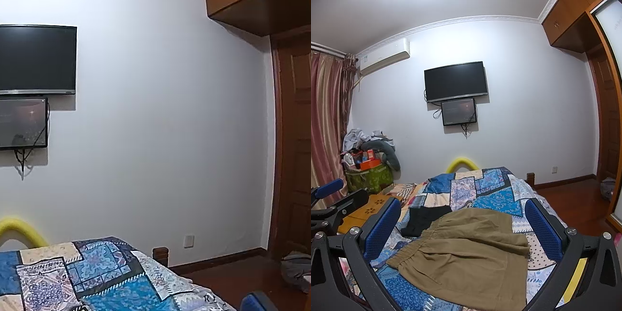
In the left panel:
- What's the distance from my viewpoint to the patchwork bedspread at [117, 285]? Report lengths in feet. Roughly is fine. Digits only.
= 3
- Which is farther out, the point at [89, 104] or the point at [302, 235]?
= point at [302, 235]
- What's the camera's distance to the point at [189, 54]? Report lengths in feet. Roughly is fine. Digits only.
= 7
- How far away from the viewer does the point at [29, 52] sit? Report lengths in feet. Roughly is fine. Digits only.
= 5
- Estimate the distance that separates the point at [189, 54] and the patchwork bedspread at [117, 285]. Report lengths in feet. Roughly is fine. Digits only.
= 6
